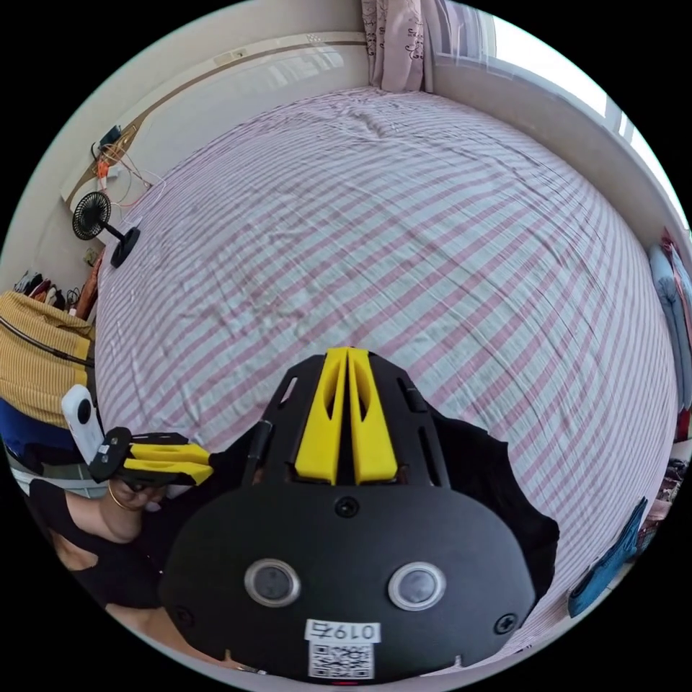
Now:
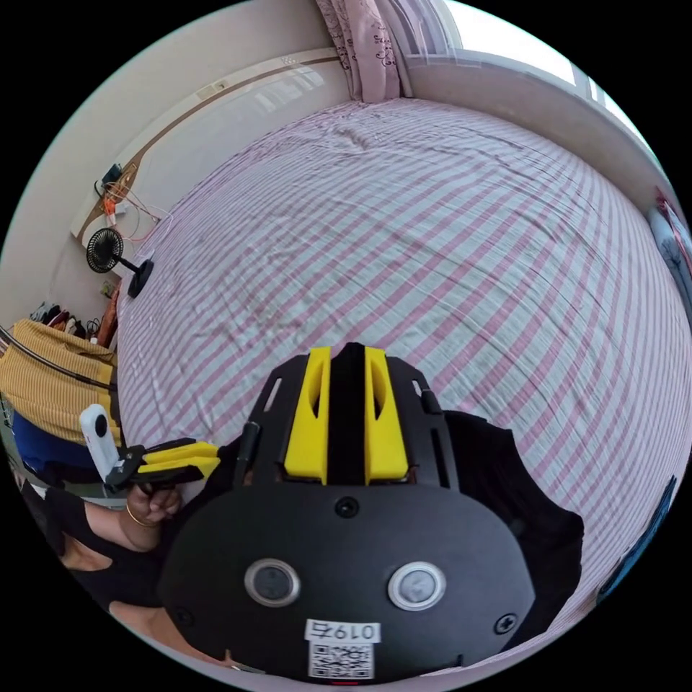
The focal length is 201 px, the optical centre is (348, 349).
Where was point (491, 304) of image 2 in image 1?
[499, 319]
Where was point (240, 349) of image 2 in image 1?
[232, 336]
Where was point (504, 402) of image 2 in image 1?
[501, 415]
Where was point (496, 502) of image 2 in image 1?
[485, 505]
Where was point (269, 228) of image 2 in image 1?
[272, 204]
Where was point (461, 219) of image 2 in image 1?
[476, 228]
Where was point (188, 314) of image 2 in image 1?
[174, 291]
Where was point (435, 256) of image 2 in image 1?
[449, 262]
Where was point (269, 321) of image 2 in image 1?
[267, 307]
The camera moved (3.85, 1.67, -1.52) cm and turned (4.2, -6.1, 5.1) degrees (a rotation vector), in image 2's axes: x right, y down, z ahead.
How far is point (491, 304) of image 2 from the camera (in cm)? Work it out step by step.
In image 1: (499, 319)
Lens distortion: too large to triangulate
Estimated depth ≈ 24.1 cm
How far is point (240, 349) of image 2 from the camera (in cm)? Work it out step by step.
In image 1: (232, 336)
Lens distortion: too large to triangulate
Estimated depth ≈ 34.4 cm
